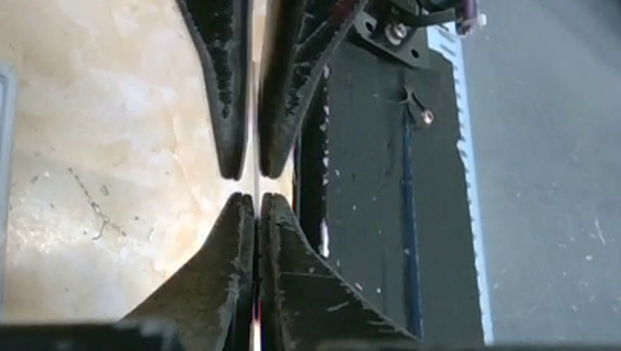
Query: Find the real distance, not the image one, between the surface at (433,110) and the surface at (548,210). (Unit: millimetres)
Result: 131 mm.
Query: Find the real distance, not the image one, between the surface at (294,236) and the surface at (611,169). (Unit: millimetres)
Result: 534 mm.
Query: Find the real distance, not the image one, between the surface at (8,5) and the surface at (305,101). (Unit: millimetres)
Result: 164 mm.
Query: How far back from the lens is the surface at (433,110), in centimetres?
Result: 40.8 cm.
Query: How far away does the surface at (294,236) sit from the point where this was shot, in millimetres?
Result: 114 mm.
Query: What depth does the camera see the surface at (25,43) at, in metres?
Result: 0.235 m.
